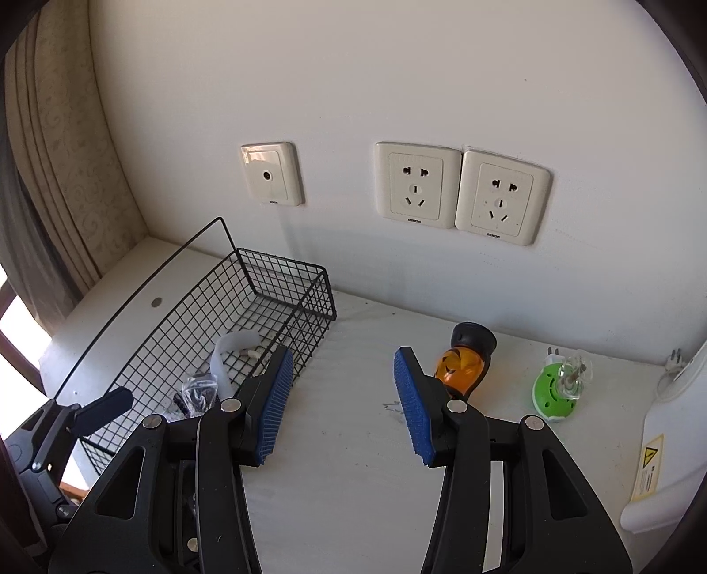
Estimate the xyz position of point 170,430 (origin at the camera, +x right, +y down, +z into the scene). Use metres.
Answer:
(-0.055, 0.046, 0.066)

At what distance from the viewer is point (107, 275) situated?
1.689 feet

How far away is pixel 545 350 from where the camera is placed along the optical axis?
11.00 inches

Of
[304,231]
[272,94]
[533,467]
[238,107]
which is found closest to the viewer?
[533,467]

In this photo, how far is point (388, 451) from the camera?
0.782ft

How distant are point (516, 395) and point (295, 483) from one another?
0.857 feet

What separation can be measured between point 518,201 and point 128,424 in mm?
542

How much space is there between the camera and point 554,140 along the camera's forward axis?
0.15 meters

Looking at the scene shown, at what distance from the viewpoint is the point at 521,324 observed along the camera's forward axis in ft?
0.98

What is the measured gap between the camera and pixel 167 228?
1.800 feet

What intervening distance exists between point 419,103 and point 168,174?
456 millimetres

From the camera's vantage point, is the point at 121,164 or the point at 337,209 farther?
the point at 121,164

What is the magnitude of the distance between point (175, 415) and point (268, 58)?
438 mm

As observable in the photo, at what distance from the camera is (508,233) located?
0.23 m

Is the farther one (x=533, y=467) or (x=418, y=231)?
(x=418, y=231)

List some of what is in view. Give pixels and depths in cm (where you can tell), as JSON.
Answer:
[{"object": "curtain", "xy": [53, 186]}, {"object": "coax plate", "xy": [272, 172], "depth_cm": 30.8}, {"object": "black wire basket", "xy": [309, 283]}, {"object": "warning label", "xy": [654, 463]}]

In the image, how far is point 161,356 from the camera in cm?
34.6

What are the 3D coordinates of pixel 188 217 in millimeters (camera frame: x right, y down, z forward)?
(-304, -140, 473)
